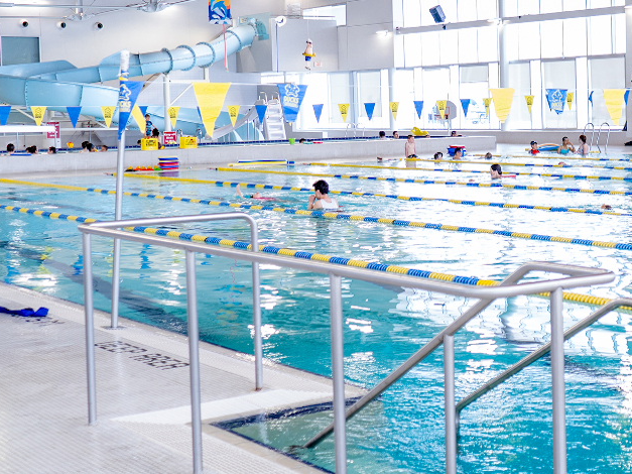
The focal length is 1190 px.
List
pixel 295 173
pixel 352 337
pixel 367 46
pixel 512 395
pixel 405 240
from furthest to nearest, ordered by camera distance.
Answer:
pixel 367 46 → pixel 295 173 → pixel 405 240 → pixel 352 337 → pixel 512 395

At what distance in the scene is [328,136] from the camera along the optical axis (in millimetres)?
33043

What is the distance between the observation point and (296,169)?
21402mm

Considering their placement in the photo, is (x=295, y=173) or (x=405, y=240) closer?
(x=405, y=240)

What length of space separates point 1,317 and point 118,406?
218 cm

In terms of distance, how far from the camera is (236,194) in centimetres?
1638

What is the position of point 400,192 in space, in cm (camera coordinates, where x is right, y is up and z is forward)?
(113, 60, 1592)

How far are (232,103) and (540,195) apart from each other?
69.1 ft

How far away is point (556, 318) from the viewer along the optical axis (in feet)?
7.51

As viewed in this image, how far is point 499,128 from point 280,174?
14.4 m

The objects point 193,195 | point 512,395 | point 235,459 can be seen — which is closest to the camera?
point 235,459

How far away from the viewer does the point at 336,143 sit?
24.9 meters

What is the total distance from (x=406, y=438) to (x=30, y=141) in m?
23.8

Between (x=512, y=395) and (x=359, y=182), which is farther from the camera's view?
(x=359, y=182)

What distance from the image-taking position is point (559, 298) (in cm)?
230

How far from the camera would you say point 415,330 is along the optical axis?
6348 millimetres

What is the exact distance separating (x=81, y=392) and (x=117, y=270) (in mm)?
1235

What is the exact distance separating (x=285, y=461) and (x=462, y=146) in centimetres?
2213

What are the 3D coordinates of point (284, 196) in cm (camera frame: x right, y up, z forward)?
(-39, 53, 1561)

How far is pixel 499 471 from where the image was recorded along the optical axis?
379 cm

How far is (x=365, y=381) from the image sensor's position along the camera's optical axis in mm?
5101

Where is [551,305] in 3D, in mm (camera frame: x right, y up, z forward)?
(468, -136, 2345)
